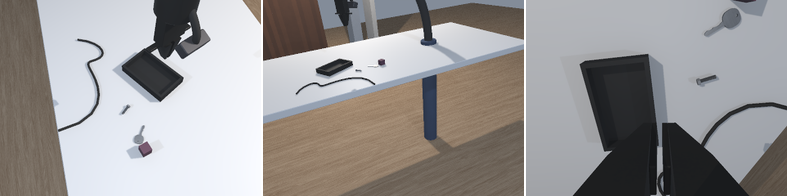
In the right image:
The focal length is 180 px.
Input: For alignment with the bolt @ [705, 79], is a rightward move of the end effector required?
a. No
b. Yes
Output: b
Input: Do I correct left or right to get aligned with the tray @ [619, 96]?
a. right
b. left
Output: b
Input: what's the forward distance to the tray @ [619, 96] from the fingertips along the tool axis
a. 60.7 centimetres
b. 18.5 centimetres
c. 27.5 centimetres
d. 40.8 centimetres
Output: b
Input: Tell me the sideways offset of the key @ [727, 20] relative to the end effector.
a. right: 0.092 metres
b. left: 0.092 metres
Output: a
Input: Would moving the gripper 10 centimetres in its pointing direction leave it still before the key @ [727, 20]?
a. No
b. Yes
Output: b
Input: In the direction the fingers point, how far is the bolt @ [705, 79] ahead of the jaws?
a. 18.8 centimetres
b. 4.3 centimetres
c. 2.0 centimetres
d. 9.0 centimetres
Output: a
